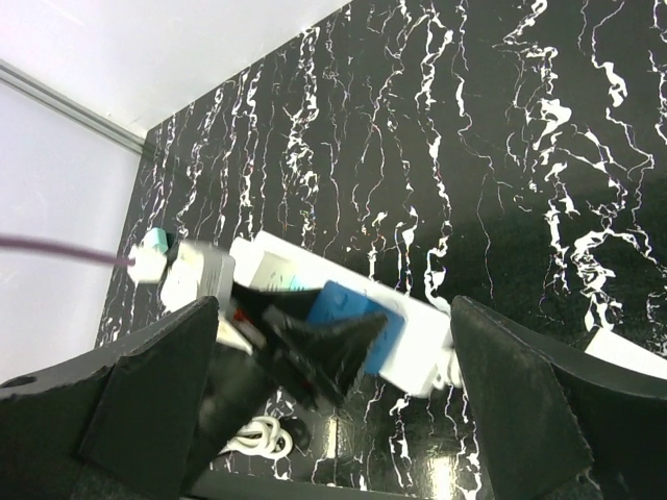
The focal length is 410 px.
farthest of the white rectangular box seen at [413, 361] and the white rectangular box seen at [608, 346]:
the white rectangular box seen at [413, 361]
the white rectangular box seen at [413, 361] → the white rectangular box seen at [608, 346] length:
15.0 centimetres
